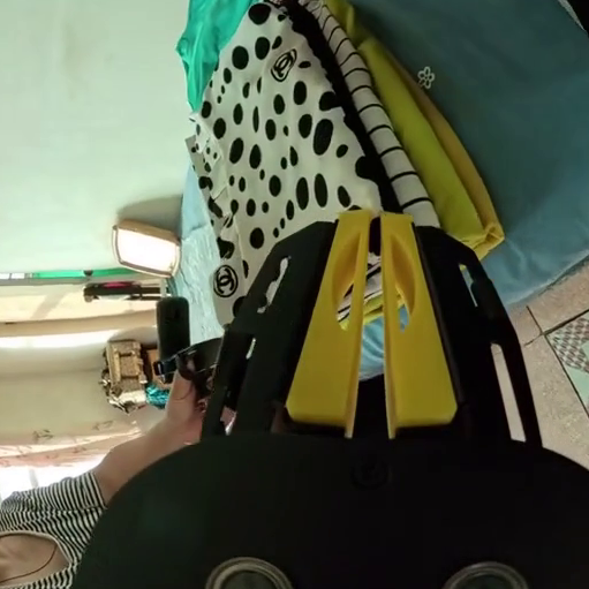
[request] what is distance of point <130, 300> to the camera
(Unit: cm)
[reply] About 243.0 centimeters.
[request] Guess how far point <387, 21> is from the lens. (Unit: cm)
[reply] About 27.7 centimeters.
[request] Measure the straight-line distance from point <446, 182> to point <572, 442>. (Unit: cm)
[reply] About 97.6 centimeters.
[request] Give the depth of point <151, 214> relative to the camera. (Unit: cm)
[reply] About 185.1 centimeters.
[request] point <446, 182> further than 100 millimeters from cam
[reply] Yep.
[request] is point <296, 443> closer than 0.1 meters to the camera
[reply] Yep.
